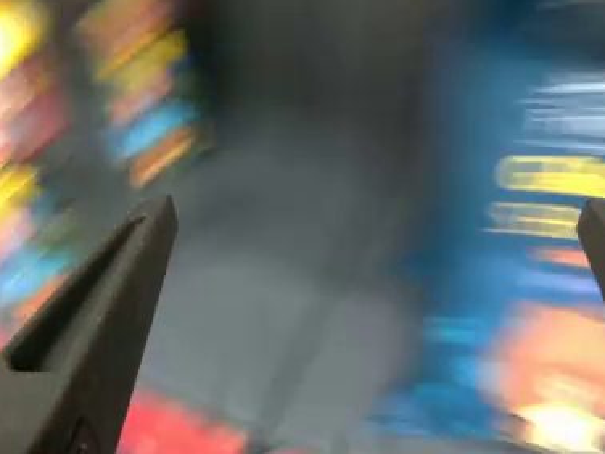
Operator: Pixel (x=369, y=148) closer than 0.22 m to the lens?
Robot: no
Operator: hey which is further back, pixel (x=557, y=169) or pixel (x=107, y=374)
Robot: pixel (x=557, y=169)
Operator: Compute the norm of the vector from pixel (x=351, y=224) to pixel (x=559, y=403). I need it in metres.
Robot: 0.241 m
